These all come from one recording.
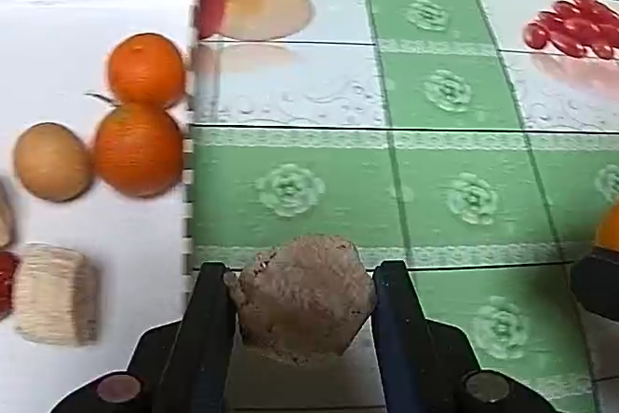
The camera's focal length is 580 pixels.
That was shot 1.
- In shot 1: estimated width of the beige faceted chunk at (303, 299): 3 cm
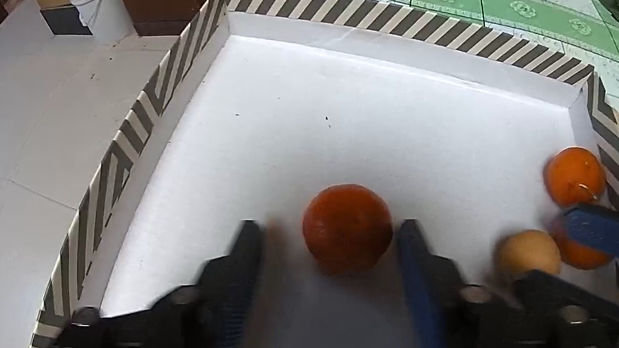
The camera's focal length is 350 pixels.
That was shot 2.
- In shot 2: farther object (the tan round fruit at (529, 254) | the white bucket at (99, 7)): the white bucket
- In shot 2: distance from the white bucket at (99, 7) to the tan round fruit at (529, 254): 176 cm
